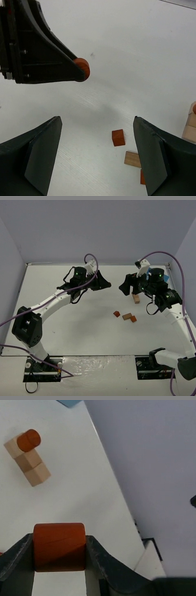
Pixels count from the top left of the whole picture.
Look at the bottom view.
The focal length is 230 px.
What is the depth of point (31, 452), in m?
0.396
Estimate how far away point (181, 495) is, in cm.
62.9
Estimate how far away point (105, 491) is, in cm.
60.0
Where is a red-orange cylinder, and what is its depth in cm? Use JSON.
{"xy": [58, 547], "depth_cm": 12.3}
